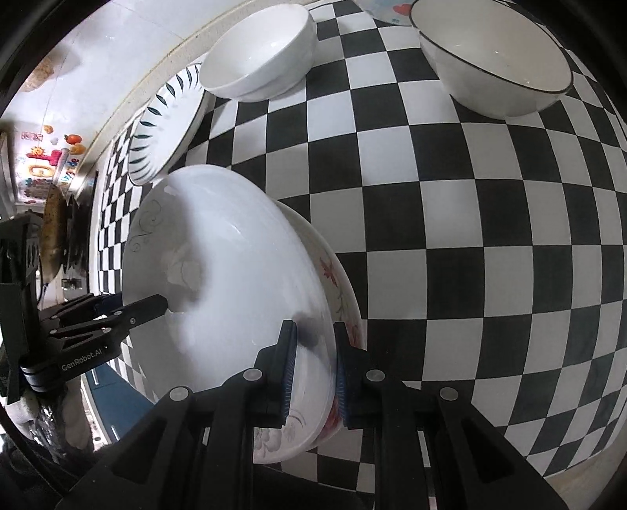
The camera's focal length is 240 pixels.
Q: Is it the spot at (x=235, y=217) or the spot at (x=189, y=242) that's farther from the camera?
A: The spot at (x=189, y=242)
Q: How far is the spot at (x=235, y=217) located from the spot at (x=411, y=356), in m?
A: Approximately 0.151 metres
Q: Along the viewing direction, how far away is the spot at (x=408, y=74), in m?
A: Approximately 0.144 metres
Q: What distance separates the spot at (x=433, y=267) from the camera, in m?
A: Approximately 0.141 metres
Q: How far would I have to move to get from the spot at (x=408, y=74) to the spot at (x=419, y=95) in a straight line, in m?
A: Approximately 0.024 metres
Q: How far away does the spot at (x=411, y=356) sit from the point where this was shot, in m?
A: Approximately 0.143 metres
Q: At what distance from the camera does the spot at (x=419, y=95) appear, in m?
A: Approximately 0.142 metres
Q: Where along the depth axis is the spot at (x=518, y=213), counting from the camera, in m?
A: Approximately 0.117 metres
